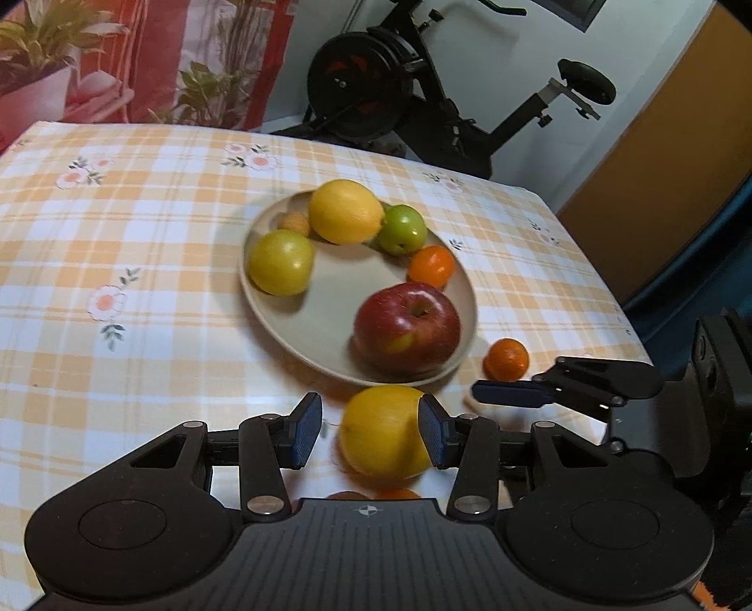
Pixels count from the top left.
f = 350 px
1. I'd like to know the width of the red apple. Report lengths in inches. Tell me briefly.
Probably around 2.7 in.
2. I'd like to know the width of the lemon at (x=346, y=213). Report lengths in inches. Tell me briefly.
Probably around 2.4 in.
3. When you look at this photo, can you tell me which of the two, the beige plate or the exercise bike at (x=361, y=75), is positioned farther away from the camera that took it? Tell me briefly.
My answer is the exercise bike.
